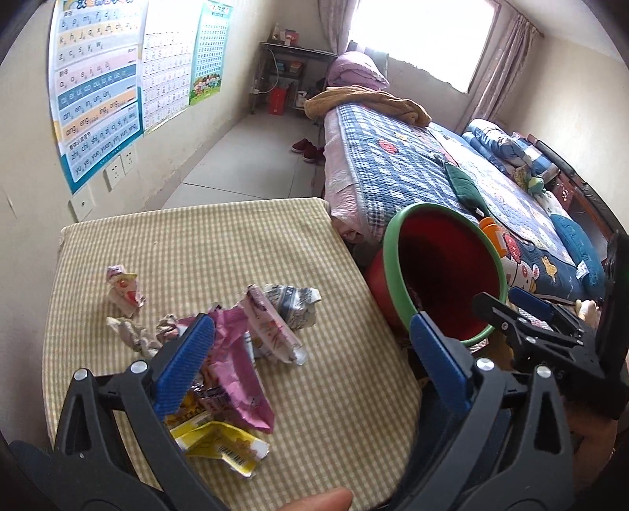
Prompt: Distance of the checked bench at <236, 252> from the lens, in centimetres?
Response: 37.1 centimetres.

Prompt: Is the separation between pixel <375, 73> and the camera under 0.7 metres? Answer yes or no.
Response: No

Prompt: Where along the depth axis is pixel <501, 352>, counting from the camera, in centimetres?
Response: Estimated at 28.0 centimetres.

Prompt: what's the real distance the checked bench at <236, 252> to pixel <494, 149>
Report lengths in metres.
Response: Straight line: 2.042 metres.

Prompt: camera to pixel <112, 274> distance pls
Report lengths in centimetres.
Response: Maybe 24.0 centimetres.

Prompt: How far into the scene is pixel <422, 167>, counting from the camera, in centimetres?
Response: Pixel <422, 167> sits about 74.8 centimetres away.

